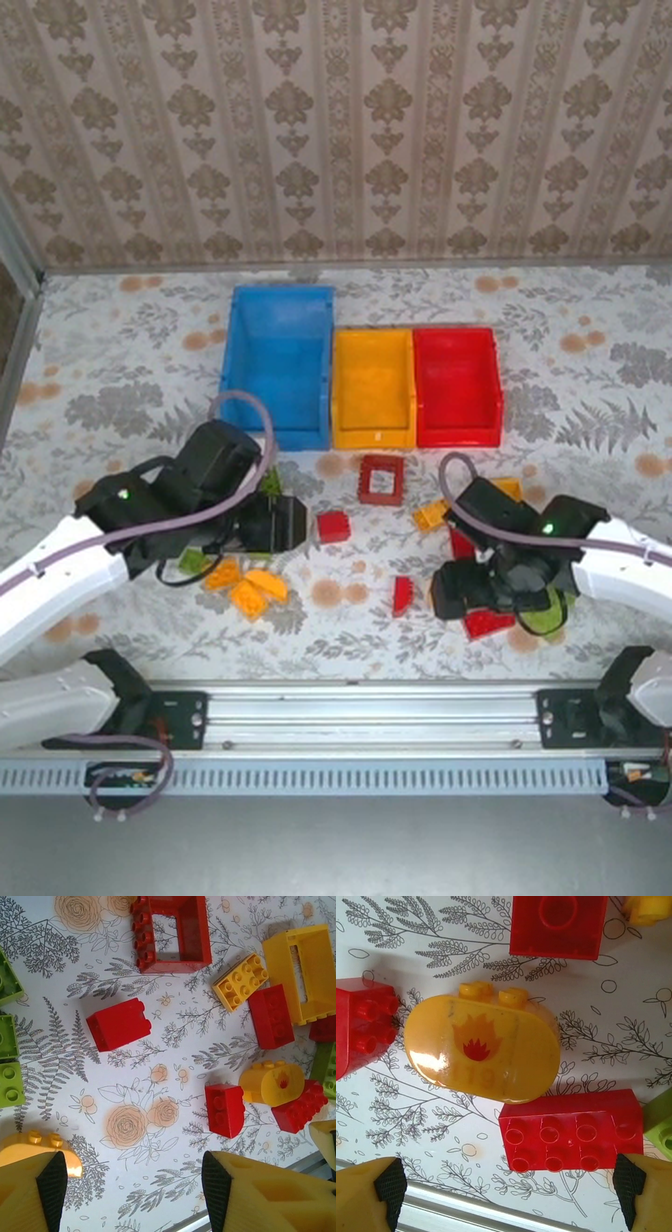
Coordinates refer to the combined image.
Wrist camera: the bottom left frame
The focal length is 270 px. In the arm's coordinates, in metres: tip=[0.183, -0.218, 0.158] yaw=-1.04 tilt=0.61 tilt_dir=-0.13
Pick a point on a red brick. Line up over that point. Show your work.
Red brick: pixel (119, 1023)
Going straight down, the gripper lands at: (64, 1110)
Error right in the picture ≈ 0.038 m
Error up in the picture ≈ 0.068 m
Picture right, in the arm's axes = (cos(yaw), sin(yaw)) = (cos(-1.04), sin(-1.04)) = (0.506, -0.862)
Picture up, in the arm's axes = (-sin(yaw), cos(yaw)) = (0.862, 0.506)
Move = error right * picture right + error up * picture up = 0.038 * (0.506, -0.862) + 0.068 * (0.862, 0.506) = (0.078, 0.002) m
Target = tip + move = (0.183, -0.218) + (0.078, 0.002) = (0.261, -0.216) m
Length of the move = sqrt(0.078^2 + 0.002^2) = 0.078 m
Lined up before the move (within 0.02 m)? 0.078 >= 0.02, so no
